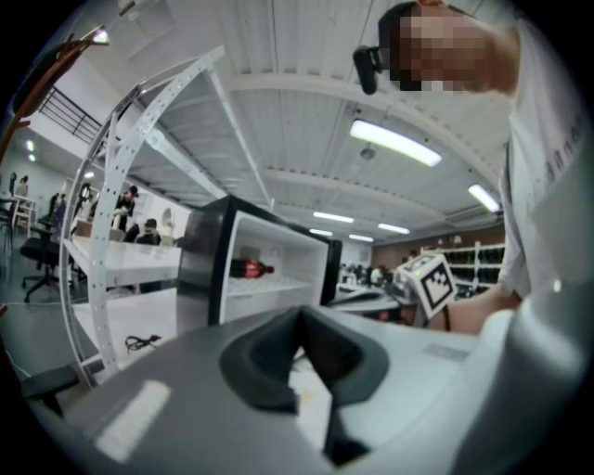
As for the surface at x=320, y=237 and the surface at x=321, y=116, the farther away is the surface at x=321, y=116.
Of the surface at x=192, y=285 and the surface at x=324, y=162, the one nearer the lens is the surface at x=192, y=285.
The camera sees the surface at x=347, y=222 at a depth of 455 centimeters.
